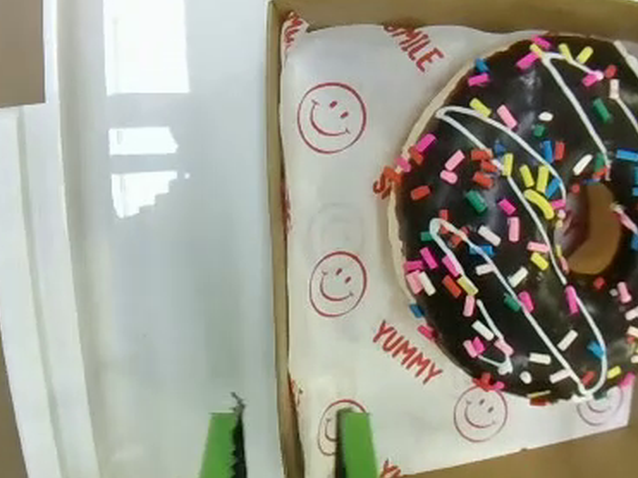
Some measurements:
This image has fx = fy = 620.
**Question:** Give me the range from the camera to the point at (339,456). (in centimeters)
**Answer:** 13.6 centimeters

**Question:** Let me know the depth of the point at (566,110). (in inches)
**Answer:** 5.1 inches

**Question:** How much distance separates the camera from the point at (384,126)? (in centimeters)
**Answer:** 16.1 centimeters

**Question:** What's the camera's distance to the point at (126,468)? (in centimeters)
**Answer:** 16.2 centimeters

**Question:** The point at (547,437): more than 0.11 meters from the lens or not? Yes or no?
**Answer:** yes

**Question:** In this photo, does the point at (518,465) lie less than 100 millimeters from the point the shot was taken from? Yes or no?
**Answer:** no

